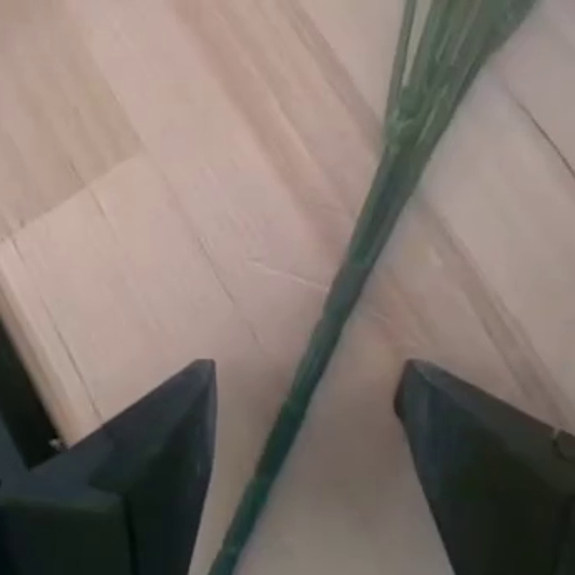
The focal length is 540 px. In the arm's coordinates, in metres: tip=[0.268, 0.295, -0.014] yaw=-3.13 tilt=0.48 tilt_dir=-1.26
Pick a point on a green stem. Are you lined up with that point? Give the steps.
Green stem: at (344, 316)
Where the gripper would land: (320, 384)
Offset right in the picture ≈ 0.005 m
Offset up in the picture ≈ 0.013 m
Picture right, in the arm's axes = (cos(yaw), sin(yaw)) = (cos(-3.13), sin(-3.13)) = (-1.000, -0.012)
Picture up, in the arm's axes = (-sin(yaw), cos(yaw)) = (0.012, -1.000)
Move = offset right × picture right + offset up × picture up = 0.005 × (-1.000, -0.012) + 0.013 × (0.012, -1.000) = (-0.005, -0.013) m
Target = tip + move = (0.268, 0.295) + (-0.005, -0.013) = (0.263, 0.282) m
Distance to move = √((-0.005)² + (-0.013)²) = 0.014 m
Lined up (within 0.02 m)? 0.014 < 0.02, so yes
